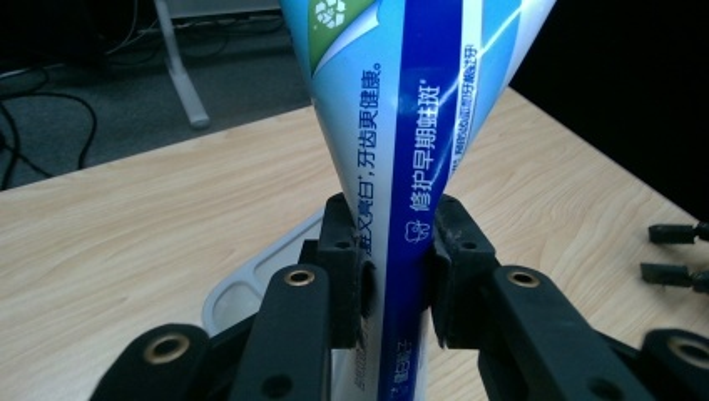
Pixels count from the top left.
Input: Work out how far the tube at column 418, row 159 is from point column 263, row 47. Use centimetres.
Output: ~191.5cm
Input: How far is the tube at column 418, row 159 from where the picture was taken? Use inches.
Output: ~3.0in
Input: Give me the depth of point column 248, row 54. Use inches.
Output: ~67.6in
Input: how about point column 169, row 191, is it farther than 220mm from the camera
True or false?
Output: True
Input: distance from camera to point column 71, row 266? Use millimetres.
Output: ~327mm
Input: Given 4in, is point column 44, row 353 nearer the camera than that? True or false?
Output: False
